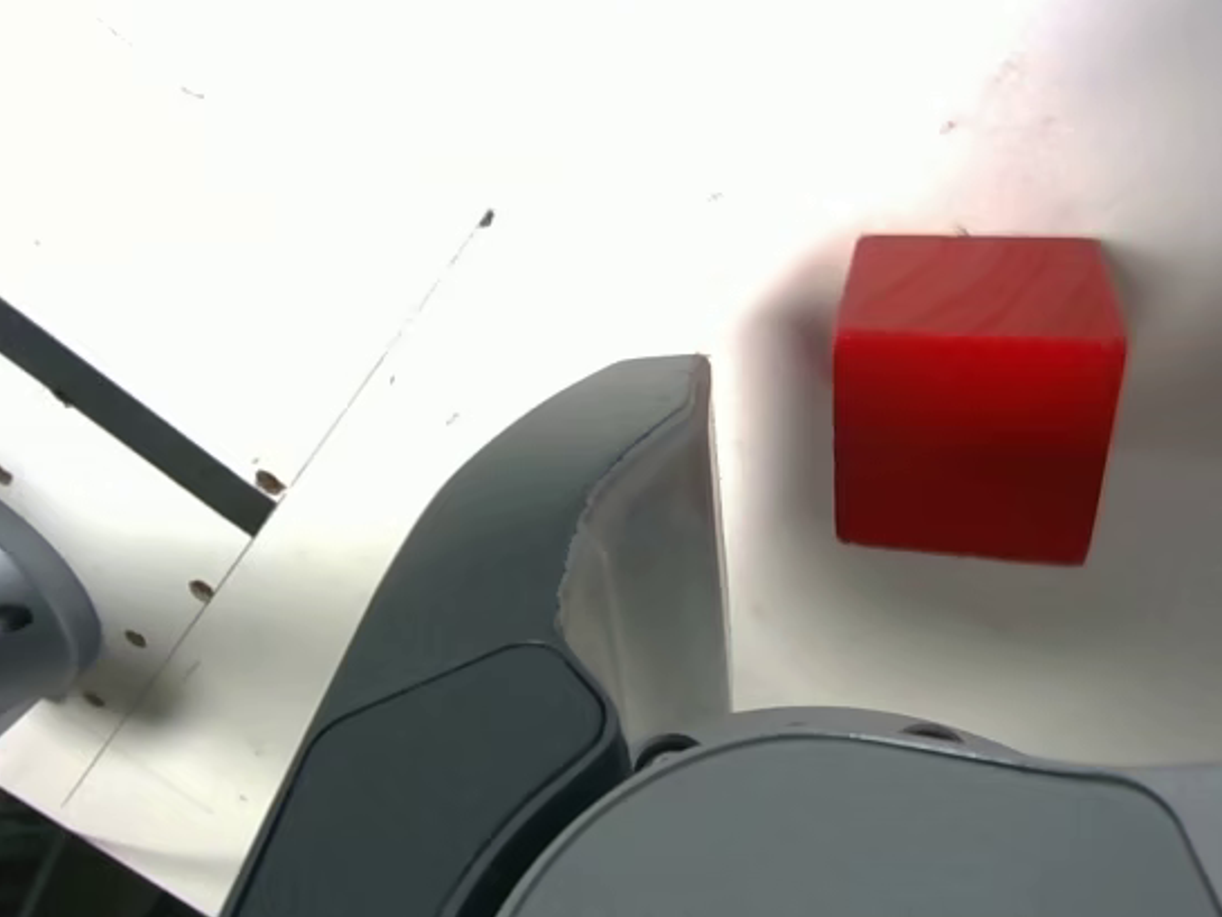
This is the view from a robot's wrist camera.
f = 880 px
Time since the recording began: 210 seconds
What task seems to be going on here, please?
Possibly picking up a block.
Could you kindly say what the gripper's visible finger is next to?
The gripper's finger is next to a red block.
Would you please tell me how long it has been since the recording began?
It has been 210 seconds since the recording began.
To pick up the plain red cube located at (976, 393), how wide is it across? Measure in inches. Just the number.
1.5
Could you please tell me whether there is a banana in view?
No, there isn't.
